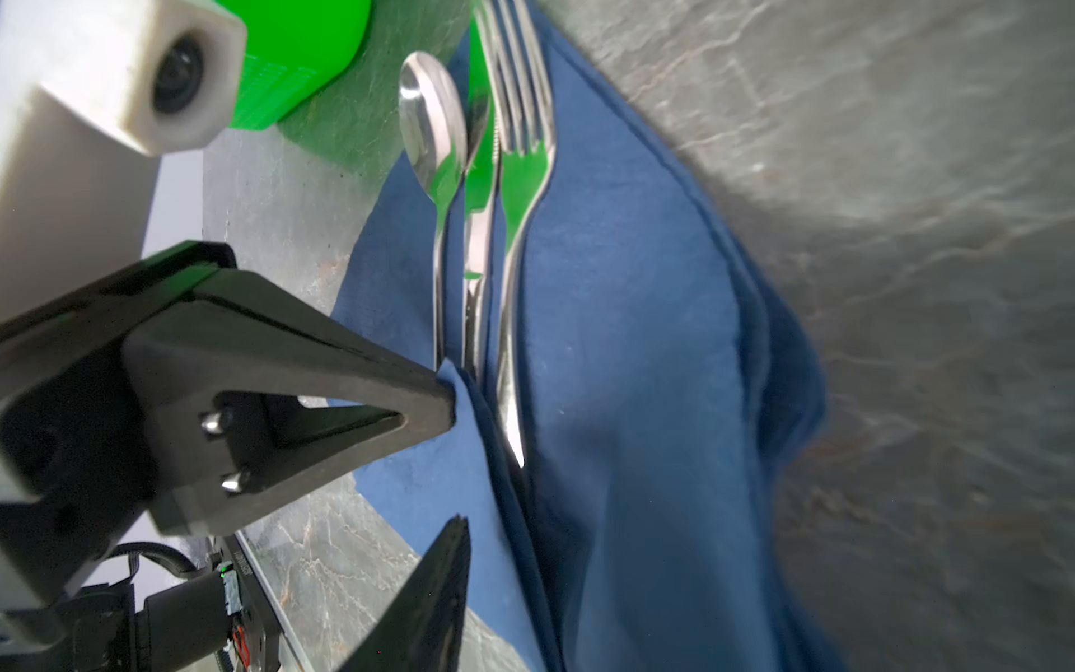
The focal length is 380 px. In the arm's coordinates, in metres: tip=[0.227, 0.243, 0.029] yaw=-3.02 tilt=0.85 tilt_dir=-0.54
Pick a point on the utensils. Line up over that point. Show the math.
Utensils: at (480, 244)
Where the gripper would land: (571, 519)
Offset right in the picture: about -0.037 m
Offset up in the picture: about 0.076 m
Picture right, in the arm's axes = (cos(yaw), sin(yaw)) = (cos(-3.02), sin(-3.02)) = (-0.993, -0.121)
Picture up, in the arm's axes = (-sin(yaw), cos(yaw)) = (0.121, -0.993)
Move = offset right * picture right + offset up * picture up = -0.037 * (-0.993, -0.121) + 0.076 * (0.121, -0.993) = (0.046, -0.071) m
Target = tip + move = (0.227, 0.243) + (0.046, -0.071) = (0.273, 0.172) m
Length of the move = sqrt(0.046^2 + (-0.071)^2) = 0.085 m
Lined up to begin with (within 0.02 m)? 0.085 >= 0.02, so no
